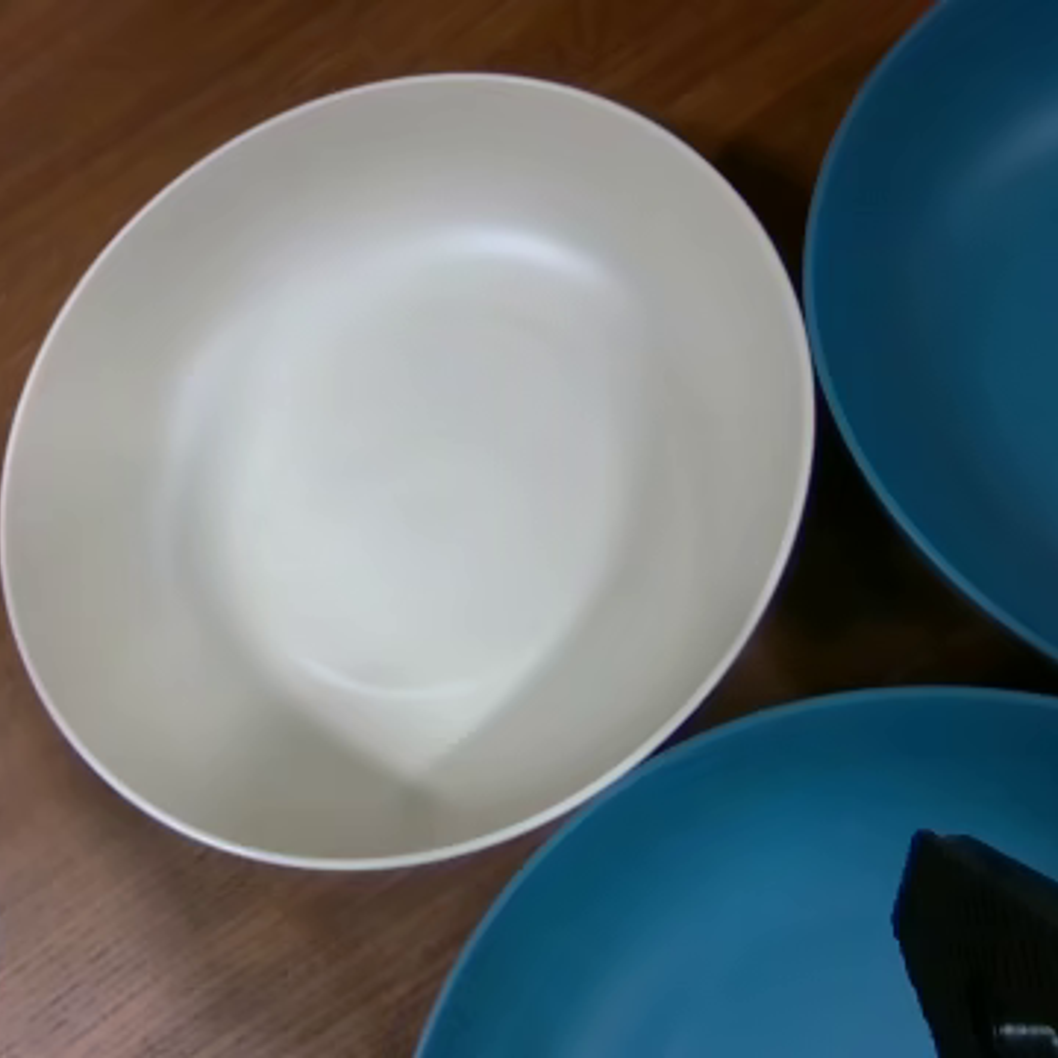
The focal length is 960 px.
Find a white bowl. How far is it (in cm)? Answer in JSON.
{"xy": [412, 430], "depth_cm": 27.7}
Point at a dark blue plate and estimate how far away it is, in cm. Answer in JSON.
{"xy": [683, 938], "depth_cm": 20.6}
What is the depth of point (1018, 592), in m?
0.20
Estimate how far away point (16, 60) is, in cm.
38.5
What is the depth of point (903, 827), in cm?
20.2
